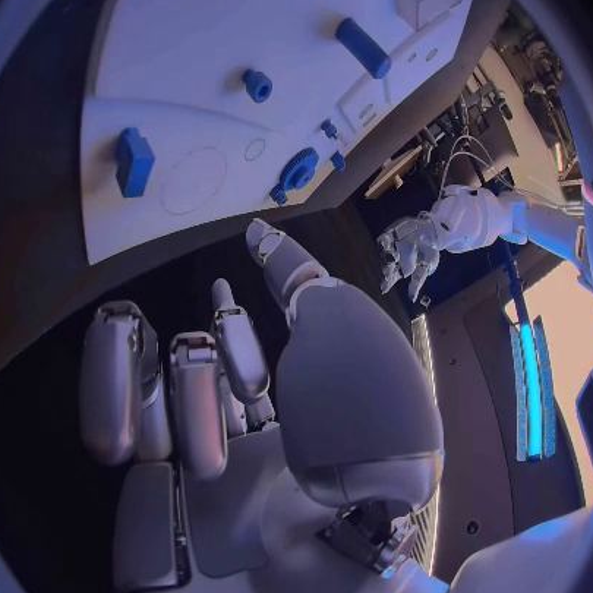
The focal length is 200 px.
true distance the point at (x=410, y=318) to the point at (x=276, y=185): 321.1 centimetres
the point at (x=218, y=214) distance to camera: 21.6 centimetres
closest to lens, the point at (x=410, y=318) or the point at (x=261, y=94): the point at (x=261, y=94)
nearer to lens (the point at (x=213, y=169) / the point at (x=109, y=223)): the point at (x=109, y=223)
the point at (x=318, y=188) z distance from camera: 41.8 centimetres
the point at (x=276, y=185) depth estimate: 25.9 centimetres
